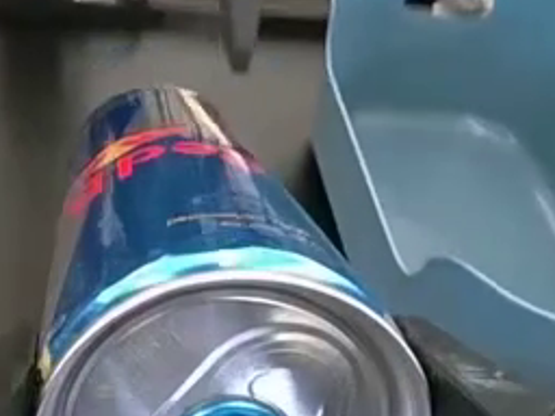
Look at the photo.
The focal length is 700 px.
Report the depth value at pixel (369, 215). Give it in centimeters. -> Approximately 37.7 centimeters
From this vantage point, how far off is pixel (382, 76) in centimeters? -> Approximately 50.9 centimeters
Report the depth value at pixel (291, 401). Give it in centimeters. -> Approximately 8.7 centimeters
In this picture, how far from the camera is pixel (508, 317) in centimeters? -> Approximately 29.0 centimeters
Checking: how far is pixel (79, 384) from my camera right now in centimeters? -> Approximately 7.8 centimeters
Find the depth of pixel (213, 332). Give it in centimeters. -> Approximately 8.2 centimeters
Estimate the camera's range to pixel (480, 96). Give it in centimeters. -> Approximately 53.1 centimeters
